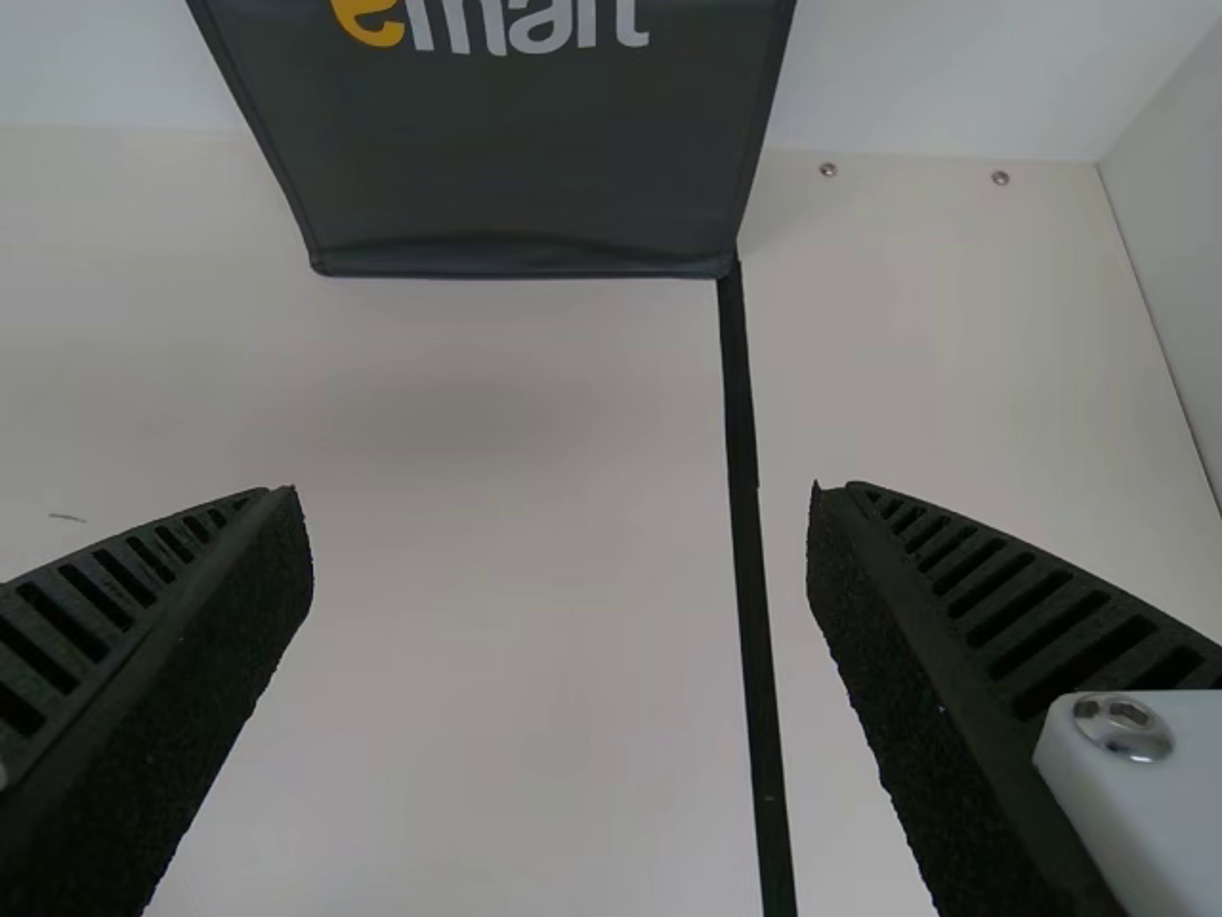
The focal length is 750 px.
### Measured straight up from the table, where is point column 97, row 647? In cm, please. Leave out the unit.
34.8

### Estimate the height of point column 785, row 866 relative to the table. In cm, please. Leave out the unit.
0.0

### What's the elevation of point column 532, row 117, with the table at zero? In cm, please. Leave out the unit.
14.2

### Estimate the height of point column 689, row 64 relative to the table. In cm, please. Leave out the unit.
17.4

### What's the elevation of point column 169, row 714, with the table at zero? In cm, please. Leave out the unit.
34.6

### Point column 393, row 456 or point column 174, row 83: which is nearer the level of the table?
point column 393, row 456

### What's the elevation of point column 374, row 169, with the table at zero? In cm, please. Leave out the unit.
9.7

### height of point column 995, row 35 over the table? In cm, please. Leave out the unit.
10.4

